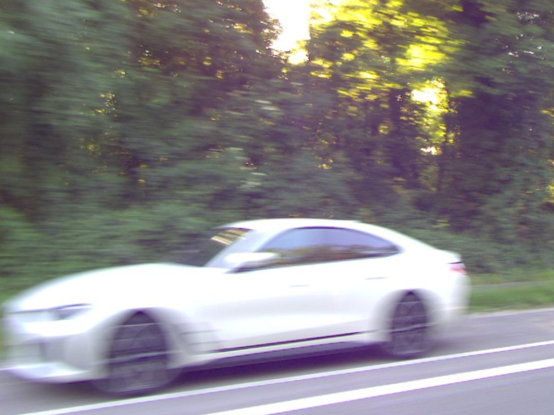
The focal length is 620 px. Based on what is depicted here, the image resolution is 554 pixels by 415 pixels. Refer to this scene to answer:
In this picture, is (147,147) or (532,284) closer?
(532,284)

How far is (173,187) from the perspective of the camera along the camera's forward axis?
1347cm

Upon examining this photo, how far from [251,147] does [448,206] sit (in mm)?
6882

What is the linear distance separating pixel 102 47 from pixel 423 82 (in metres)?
7.76

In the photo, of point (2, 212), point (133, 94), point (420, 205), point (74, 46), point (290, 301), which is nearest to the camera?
point (290, 301)

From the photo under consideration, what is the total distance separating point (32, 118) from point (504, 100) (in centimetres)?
1221

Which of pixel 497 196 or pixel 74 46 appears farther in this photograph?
pixel 497 196

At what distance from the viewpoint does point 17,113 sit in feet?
38.2

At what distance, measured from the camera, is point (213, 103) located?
58.2 feet

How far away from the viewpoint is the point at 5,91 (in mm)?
11074

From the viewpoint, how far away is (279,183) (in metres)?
15.1

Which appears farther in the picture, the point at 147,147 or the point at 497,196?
the point at 497,196

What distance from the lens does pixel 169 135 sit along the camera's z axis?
1420 cm

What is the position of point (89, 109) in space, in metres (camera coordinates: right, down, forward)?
(-3.91, -1.99, 13.37)

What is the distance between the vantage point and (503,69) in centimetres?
1446

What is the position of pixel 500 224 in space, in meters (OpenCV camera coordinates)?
(6.11, 0.44, 16.40)

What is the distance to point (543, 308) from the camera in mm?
9458

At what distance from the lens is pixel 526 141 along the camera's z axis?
1765 cm

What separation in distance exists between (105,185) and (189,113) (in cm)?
308

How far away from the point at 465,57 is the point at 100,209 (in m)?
9.37

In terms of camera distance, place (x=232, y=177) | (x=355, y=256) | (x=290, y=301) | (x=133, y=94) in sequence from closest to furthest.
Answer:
(x=290, y=301), (x=355, y=256), (x=232, y=177), (x=133, y=94)

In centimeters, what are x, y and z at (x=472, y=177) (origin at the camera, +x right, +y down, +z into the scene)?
(574, -84, 1761)

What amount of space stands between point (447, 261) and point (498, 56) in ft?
28.7
